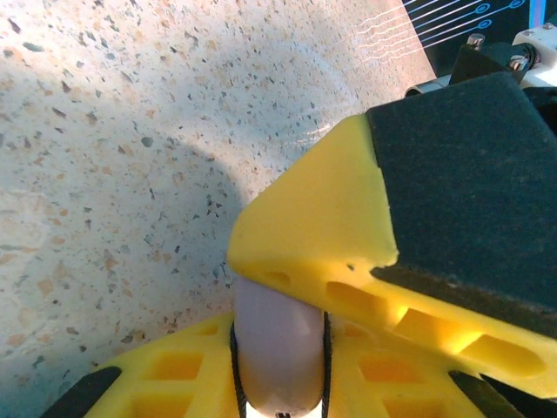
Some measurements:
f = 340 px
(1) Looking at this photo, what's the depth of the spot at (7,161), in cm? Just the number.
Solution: 6.7
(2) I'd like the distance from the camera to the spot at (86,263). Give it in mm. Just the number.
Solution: 77
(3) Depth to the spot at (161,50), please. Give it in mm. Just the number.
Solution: 103
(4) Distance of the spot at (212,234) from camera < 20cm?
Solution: Yes.
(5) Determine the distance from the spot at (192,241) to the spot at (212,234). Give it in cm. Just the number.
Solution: 0.9
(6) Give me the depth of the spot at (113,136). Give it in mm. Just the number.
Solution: 86
